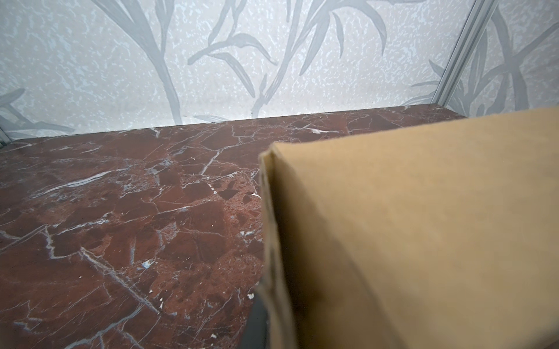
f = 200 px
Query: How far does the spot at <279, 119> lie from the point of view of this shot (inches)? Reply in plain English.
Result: The range from the camera to the spot at <279, 119> is 20.6 inches.
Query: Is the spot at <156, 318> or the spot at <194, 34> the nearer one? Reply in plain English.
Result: Out of the spot at <156, 318> and the spot at <194, 34>, closest to the camera is the spot at <156, 318>.
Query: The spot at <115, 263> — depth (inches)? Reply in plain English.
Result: Looking through the camera, the spot at <115, 263> is about 8.7 inches away.
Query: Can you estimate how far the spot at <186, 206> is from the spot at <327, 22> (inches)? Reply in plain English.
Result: Between the spot at <327, 22> and the spot at <186, 206>, the distance is 19.8 inches.
